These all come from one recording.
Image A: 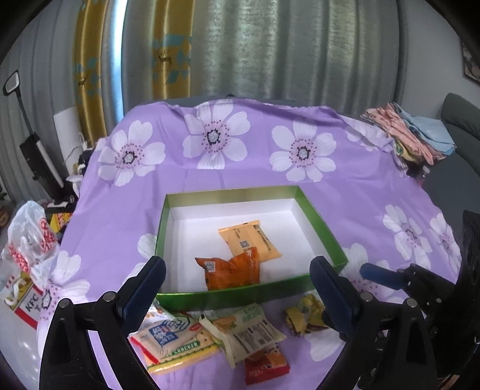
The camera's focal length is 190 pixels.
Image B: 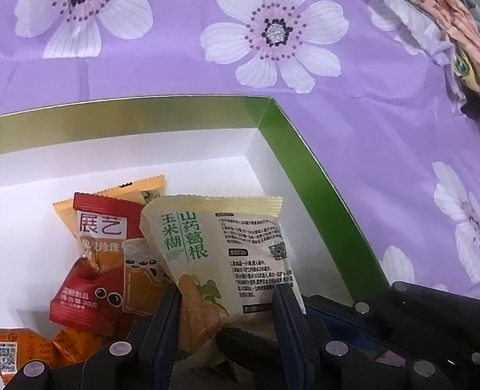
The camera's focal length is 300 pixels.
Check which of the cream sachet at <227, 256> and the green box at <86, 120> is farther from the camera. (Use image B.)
green box

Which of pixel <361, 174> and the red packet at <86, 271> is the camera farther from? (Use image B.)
pixel <361, 174>

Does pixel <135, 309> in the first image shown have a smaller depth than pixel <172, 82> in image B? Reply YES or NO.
YES

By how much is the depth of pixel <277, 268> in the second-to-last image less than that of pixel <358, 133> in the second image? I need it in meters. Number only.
0.073

